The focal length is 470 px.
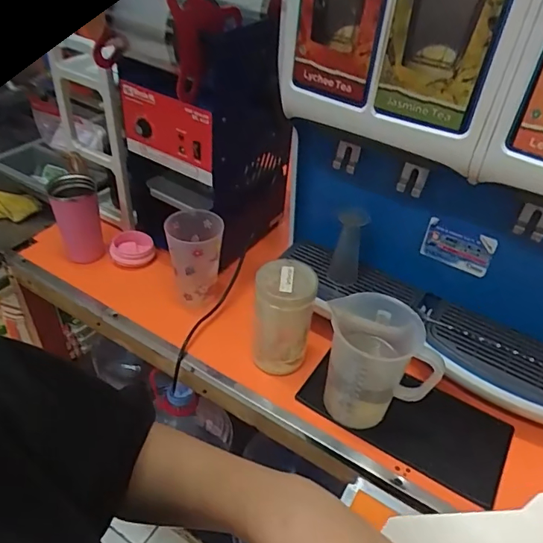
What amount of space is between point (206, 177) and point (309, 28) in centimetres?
27.9

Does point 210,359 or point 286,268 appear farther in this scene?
point 210,359

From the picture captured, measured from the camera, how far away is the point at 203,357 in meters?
0.790

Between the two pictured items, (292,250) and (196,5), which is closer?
(196,5)

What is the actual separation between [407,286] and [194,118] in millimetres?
435

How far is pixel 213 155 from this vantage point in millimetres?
774

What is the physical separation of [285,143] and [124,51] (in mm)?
324

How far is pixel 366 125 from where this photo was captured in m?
0.578

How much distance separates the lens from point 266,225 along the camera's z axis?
3.304ft

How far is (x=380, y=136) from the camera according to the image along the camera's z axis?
0.580 metres

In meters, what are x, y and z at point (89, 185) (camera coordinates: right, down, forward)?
(-0.333, -0.157, 0.864)

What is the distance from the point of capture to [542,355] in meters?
0.692

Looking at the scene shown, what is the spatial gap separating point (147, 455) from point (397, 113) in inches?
17.59

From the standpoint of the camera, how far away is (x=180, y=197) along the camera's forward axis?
887 millimetres

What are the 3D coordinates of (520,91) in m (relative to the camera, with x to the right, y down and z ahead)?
(0.255, -0.184, 0.484)

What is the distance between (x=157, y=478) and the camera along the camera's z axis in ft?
1.074

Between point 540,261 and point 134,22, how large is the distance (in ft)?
2.125

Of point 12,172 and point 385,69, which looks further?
point 12,172

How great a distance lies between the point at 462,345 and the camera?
0.713m

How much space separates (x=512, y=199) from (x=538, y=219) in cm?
4.5

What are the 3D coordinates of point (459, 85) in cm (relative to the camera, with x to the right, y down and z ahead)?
(20.1, -19.9, 50.6)

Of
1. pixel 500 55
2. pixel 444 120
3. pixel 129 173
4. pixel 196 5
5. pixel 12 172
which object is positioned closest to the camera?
pixel 500 55

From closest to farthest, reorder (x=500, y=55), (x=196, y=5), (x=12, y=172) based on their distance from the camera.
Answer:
(x=500, y=55), (x=196, y=5), (x=12, y=172)
